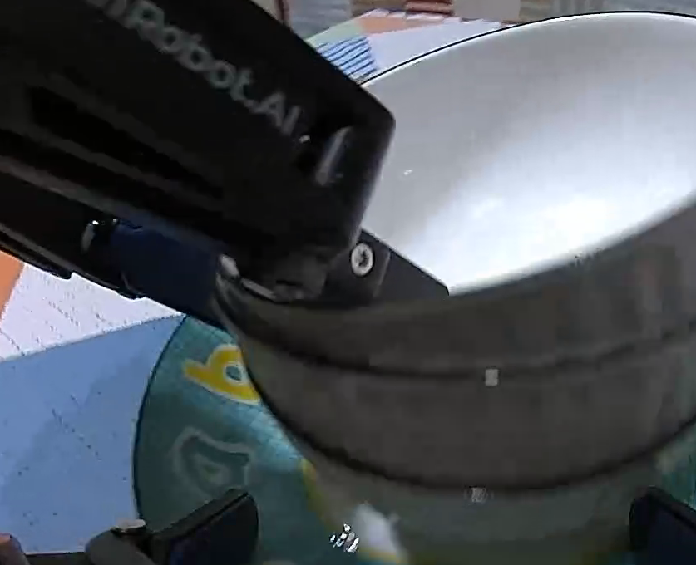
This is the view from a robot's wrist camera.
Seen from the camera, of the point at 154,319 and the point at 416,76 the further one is the point at 154,319.
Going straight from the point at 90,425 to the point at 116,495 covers four centimetres.
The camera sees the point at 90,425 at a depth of twenty-three centimetres.
